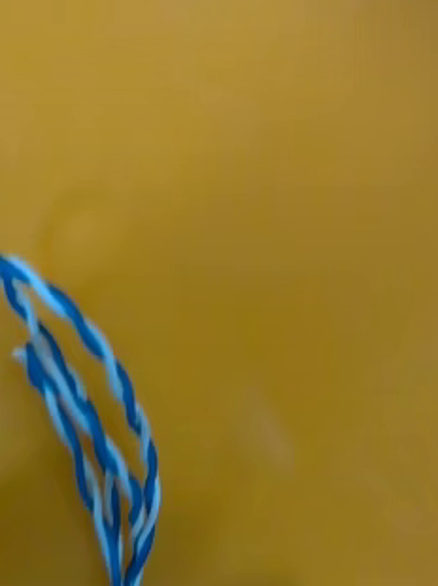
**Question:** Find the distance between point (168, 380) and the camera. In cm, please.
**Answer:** roughly 11.0 centimeters

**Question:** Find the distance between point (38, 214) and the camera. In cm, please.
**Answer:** roughly 10.0 centimeters

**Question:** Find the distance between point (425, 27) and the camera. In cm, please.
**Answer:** roughly 10.0 centimeters

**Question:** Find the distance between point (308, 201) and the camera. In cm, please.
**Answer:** roughly 10.5 centimeters

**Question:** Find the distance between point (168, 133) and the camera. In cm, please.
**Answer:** roughly 10.0 centimeters

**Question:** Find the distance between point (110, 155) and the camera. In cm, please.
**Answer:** roughly 9.9 centimeters

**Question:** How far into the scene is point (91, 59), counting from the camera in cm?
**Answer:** roughly 9.5 centimeters

